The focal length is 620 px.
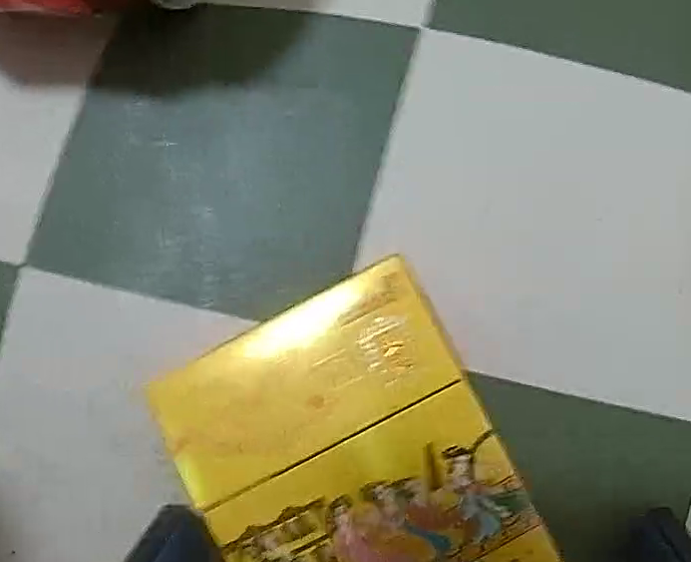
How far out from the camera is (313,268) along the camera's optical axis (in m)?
0.12

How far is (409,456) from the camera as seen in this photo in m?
0.10

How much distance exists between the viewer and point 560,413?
113 millimetres

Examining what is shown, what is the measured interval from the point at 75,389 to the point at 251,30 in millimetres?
93

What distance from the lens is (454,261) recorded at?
0.12 metres

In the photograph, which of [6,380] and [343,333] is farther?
[6,380]

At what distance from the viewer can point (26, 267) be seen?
136 mm

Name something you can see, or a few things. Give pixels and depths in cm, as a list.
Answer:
- yellow box (380, 528): 9.7 cm

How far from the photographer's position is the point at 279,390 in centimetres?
10.5

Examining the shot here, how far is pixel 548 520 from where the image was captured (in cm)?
10.7

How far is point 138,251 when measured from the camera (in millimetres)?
132

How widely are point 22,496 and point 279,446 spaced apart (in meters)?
0.07

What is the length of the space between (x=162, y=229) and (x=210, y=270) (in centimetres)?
1.6

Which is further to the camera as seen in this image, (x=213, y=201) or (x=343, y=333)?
(x=213, y=201)

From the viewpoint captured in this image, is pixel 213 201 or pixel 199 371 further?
pixel 213 201

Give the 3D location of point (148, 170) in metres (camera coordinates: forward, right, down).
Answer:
(0.136, -0.046, -0.026)

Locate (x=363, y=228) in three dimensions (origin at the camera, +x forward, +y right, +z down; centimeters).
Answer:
(12.5, 0.4, -1.1)

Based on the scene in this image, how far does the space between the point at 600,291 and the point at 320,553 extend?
7.4 centimetres
